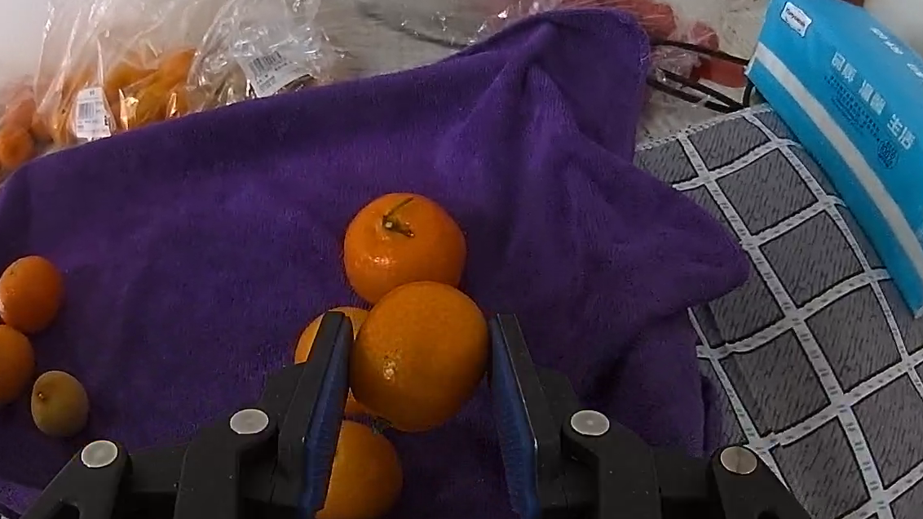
Query: If this were one lens of a stereo pair, which would show the smaller disparity between left and right images: the stem at (393, 225) or the large orange at (418, 354)?
Result: the stem
Query: If the rule is 'grab the stem at (393, 225) unless it is closer to the camera than the large orange at (418, 354)', should the stem at (393, 225) be grabbed?
Result: yes
